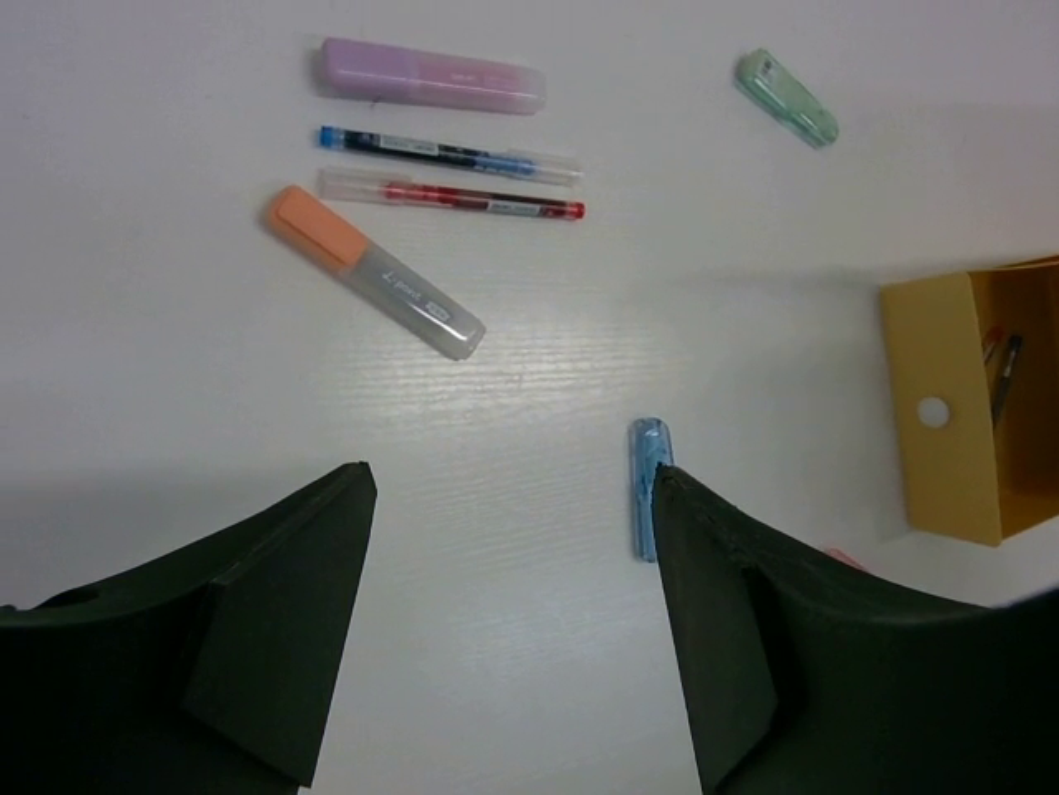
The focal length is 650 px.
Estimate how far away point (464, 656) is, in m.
0.341
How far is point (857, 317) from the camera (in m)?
0.462
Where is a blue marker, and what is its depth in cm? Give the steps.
Position in the image: (649, 434)
Endpoints: (651, 418), (651, 562)
Size in the image = 562 − 418 = 144 px
Real size ≈ 8.4 cm
Distance from the camera = focal length × real size ÷ size in the image = 650 × 8.4 ÷ 144 = 37.9 cm
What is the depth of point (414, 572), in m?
0.332
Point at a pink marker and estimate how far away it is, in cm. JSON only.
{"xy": [361, 70], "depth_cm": 30.9}
